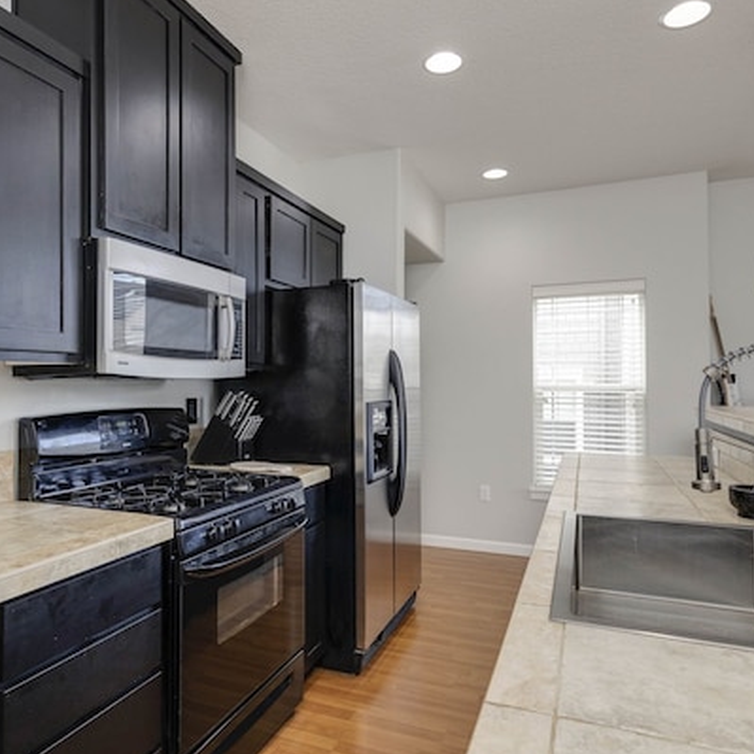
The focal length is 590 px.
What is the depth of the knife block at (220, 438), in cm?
277.7
